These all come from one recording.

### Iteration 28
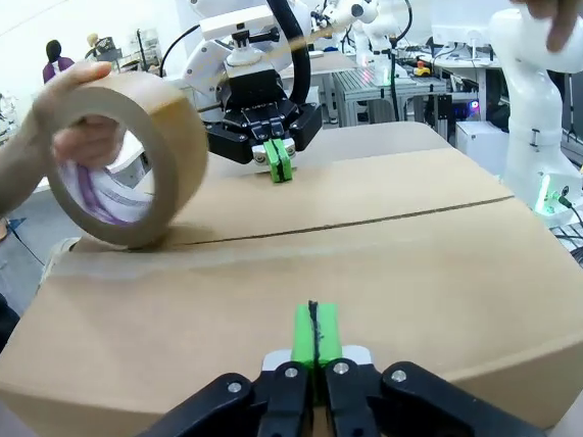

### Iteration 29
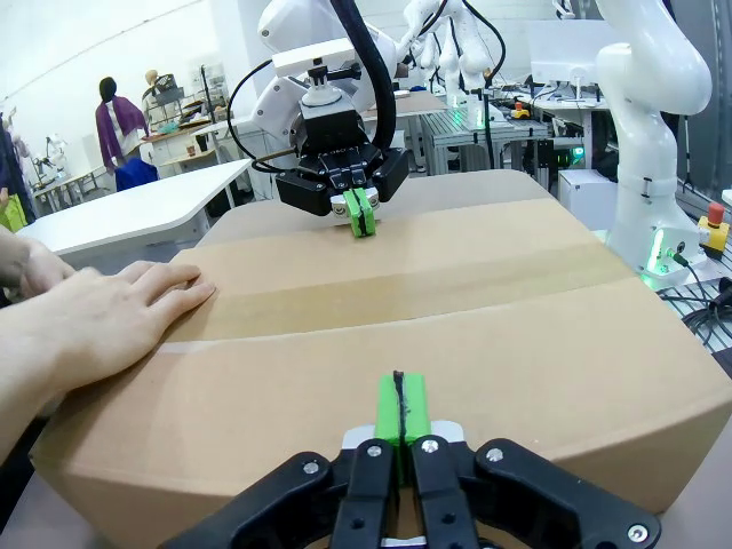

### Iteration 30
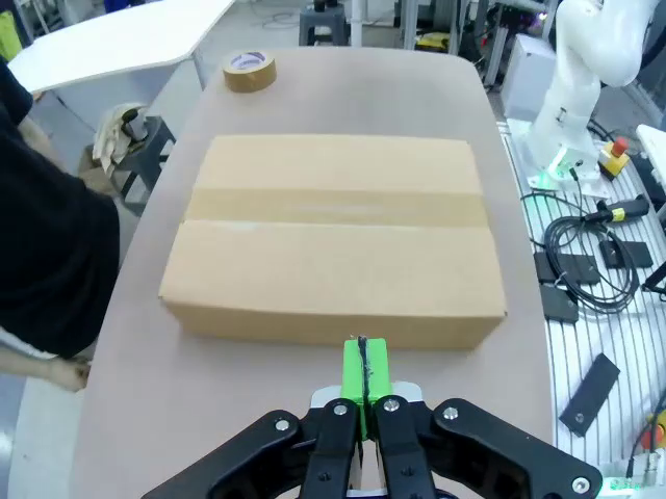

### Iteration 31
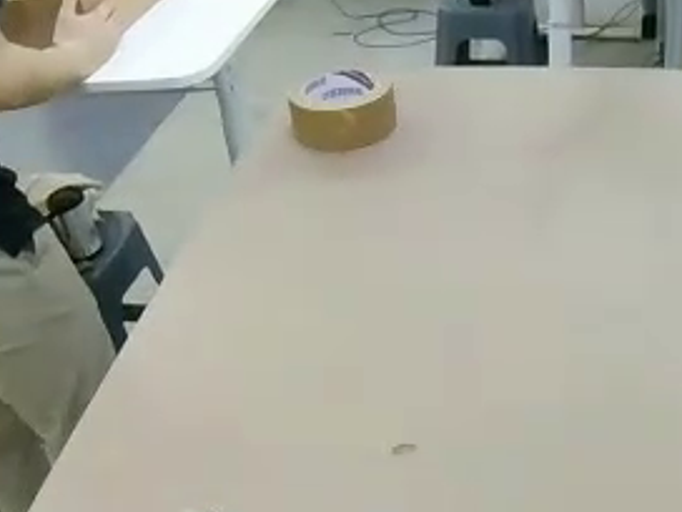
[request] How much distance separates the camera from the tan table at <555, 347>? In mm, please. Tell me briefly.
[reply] Approximately 652 millimetres.
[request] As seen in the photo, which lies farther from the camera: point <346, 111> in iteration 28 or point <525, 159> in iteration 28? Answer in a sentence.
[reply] The farther one is point <346, 111> in iteration 28.
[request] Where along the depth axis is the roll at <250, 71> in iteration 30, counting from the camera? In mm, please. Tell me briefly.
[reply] About 684 millimetres.
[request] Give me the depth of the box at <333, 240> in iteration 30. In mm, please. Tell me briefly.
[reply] About 392 millimetres.
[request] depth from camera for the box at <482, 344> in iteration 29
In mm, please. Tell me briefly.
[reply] Estimated at 193 millimetres.
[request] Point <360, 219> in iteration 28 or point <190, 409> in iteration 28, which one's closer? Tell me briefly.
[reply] Point <190, 409> in iteration 28, I think.
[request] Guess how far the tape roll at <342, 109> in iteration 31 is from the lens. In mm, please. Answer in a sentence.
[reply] The tape roll at <342, 109> in iteration 31 sits about 907 millimetres away.
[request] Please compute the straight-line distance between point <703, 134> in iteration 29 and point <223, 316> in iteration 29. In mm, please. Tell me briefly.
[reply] Somewhere around 4037 millimetres.
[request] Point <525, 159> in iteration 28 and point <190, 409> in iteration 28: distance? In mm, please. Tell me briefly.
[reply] 710 millimetres
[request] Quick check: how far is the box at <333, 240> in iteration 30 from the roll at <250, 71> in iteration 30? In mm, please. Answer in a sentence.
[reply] My estimate is 485 millimetres.
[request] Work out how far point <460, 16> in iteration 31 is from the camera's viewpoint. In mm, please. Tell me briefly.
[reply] Somewhere near 2600 millimetres.
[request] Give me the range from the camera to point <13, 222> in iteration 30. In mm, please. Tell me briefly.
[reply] Maybe 410 millimetres.
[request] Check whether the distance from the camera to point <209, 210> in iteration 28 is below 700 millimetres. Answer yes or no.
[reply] yes
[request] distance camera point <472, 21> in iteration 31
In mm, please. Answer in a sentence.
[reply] The depth is 2595 millimetres.
